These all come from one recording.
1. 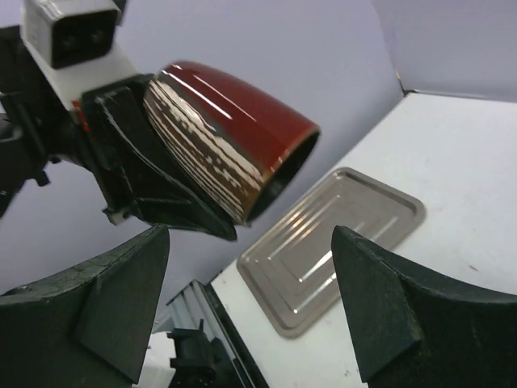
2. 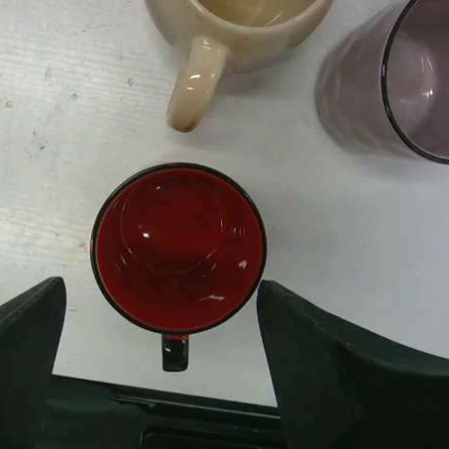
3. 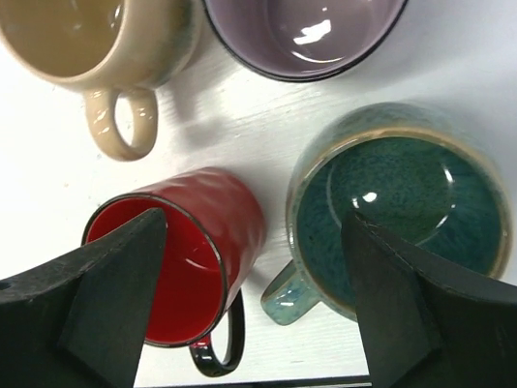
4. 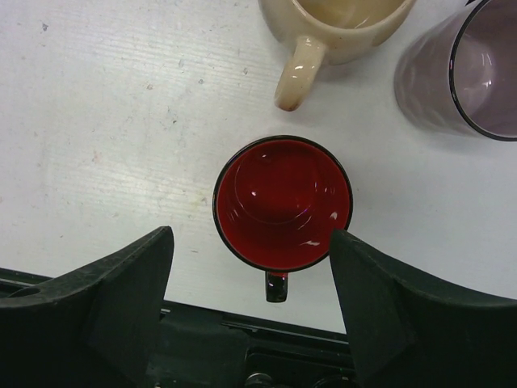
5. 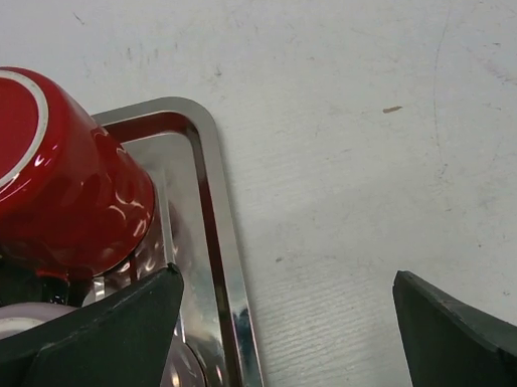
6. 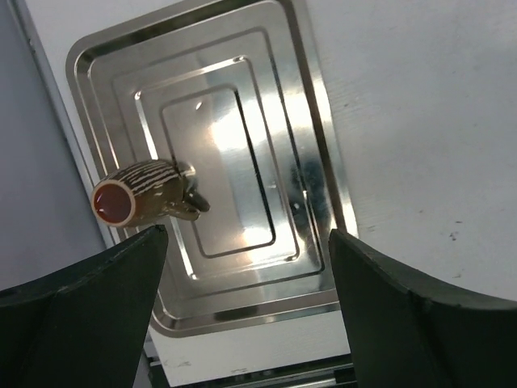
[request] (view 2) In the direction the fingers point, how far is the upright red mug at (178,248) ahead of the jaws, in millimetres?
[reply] 89
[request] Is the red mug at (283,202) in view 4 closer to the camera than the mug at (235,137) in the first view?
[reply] no
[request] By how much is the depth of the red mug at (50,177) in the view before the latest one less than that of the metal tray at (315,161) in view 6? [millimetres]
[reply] 160
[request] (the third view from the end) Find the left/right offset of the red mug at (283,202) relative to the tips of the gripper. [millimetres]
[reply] right by 26
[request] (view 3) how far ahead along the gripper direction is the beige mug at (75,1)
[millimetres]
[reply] 139
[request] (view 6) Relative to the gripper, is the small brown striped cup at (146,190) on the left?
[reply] yes
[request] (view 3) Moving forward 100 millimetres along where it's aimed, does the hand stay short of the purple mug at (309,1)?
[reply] yes
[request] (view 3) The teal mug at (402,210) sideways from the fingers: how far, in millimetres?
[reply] right by 89
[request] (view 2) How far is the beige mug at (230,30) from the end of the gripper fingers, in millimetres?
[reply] 115
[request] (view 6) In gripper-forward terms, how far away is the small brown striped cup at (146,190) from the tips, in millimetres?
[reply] 102
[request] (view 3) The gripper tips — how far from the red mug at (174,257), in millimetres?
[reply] 151
